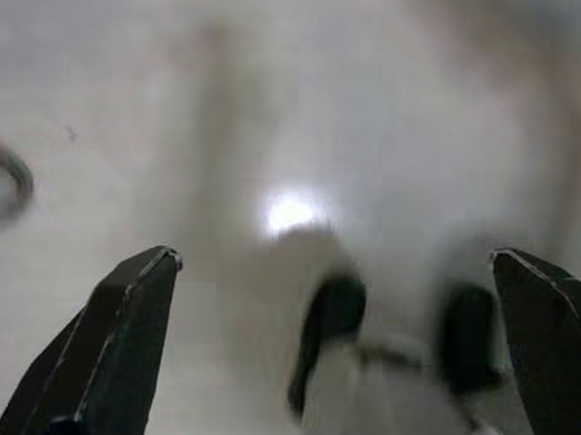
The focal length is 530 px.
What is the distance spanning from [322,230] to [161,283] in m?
0.54

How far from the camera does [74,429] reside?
0.224 feet

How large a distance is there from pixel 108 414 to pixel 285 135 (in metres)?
0.57

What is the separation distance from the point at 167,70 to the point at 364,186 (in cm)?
27.4

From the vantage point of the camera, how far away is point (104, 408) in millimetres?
74

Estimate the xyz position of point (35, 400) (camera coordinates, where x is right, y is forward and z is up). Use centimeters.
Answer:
(-3.3, 7.0, -2.4)

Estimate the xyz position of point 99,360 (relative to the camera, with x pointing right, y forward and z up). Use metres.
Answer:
(-0.027, 0.075, -0.020)

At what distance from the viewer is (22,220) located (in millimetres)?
610

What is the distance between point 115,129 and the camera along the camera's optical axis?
62.2 cm

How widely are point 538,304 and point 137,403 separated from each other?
0.230 feet

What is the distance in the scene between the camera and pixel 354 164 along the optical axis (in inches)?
25.18

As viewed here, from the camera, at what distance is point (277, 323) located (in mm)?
631

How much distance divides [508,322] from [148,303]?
0.233 ft

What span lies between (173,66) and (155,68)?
0.02 metres

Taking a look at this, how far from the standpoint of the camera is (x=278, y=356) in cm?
63.2

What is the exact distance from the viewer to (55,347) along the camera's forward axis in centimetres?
7.8

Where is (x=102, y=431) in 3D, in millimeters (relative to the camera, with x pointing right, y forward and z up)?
(-26, 74, -29)

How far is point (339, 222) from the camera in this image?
2.096 ft
